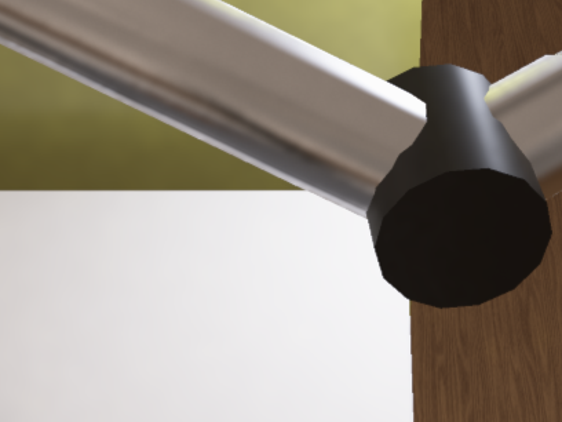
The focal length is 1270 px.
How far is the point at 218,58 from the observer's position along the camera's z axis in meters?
0.489

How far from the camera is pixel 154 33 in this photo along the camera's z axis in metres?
0.486

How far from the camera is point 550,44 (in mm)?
2700

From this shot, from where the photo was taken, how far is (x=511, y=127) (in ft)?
1.673

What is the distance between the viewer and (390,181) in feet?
1.617
